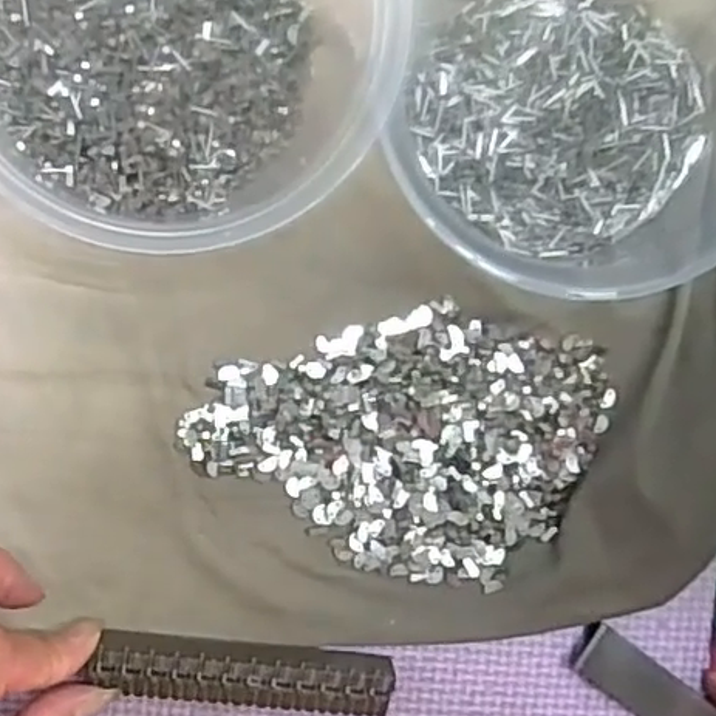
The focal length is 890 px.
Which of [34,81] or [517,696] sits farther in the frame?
[517,696]

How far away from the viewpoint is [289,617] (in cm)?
29.1

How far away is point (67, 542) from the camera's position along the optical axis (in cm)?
27.3

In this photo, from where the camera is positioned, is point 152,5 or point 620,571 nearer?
point 152,5

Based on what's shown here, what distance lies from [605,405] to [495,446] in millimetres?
41

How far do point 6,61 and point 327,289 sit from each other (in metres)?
0.12

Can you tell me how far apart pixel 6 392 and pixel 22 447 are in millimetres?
19

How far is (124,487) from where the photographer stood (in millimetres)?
277

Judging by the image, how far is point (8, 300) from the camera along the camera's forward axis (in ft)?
0.88

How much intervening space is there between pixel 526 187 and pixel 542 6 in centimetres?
5.9

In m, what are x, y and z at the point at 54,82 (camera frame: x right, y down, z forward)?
(-0.090, -0.082, 0.254)

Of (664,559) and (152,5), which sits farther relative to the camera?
(664,559)

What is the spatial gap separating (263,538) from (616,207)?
15.6cm

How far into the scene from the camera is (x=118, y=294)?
0.912 feet

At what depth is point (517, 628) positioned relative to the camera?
1.015ft

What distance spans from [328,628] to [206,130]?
0.546ft

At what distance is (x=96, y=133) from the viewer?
0.26 metres

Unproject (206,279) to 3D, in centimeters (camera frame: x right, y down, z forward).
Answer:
(-5.0, -2.6, 28.5)

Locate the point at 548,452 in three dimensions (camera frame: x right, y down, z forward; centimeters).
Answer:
(6.1, 3.1, 30.8)

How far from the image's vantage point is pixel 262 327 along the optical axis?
291 millimetres

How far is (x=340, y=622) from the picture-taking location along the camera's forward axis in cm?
29.7
